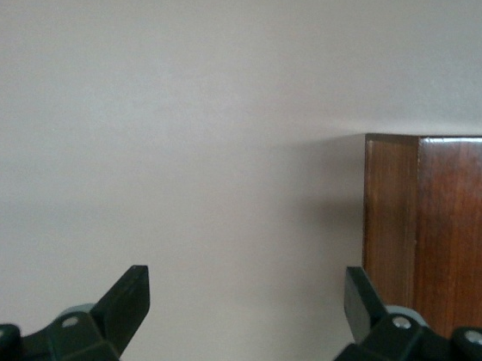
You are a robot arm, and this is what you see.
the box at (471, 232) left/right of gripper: right
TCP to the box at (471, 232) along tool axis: 18.6 centimetres
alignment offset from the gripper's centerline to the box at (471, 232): right: 22.6 centimetres and down: 3.3 centimetres
